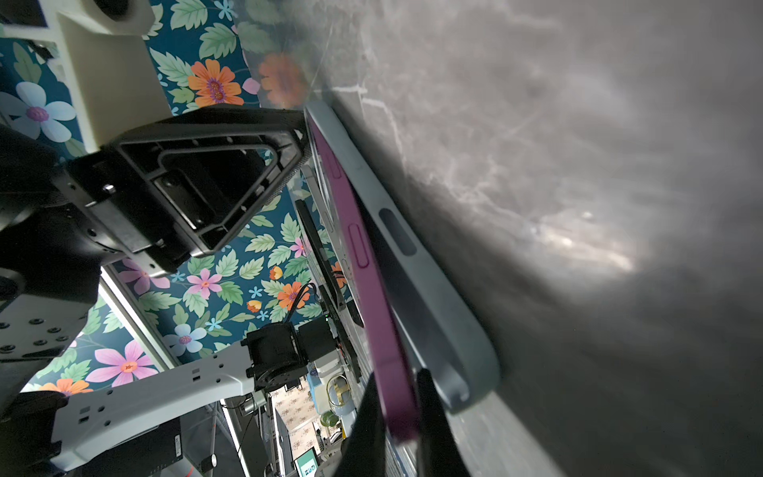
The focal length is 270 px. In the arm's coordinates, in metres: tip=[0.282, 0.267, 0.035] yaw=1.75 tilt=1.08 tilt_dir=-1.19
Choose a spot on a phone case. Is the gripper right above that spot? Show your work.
Phone case: at (431, 305)
Spot straight below the gripper: (455, 347)
Error right in the picture ≈ -0.003 m
Error up in the picture ≈ 0.029 m
Picture right, in the arm's axes = (cos(yaw), sin(yaw)) = (cos(1.75), sin(1.75)) = (-0.178, 0.984)
Picture up, in the arm's axes = (-sin(yaw), cos(yaw)) = (-0.984, -0.178)
Move = error right × picture right + error up × picture up = -0.003 × (-0.178, 0.984) + 0.029 × (-0.984, -0.178) = (-0.028, -0.008) m
Target = tip + move = (0.282, 0.267) + (-0.028, -0.008) = (0.254, 0.259) m
Length of the move = √((-0.028)² + (-0.008)²) = 0.029 m
Lined up (within 0.02 m)? 0.029 ≥ 0.02, so no
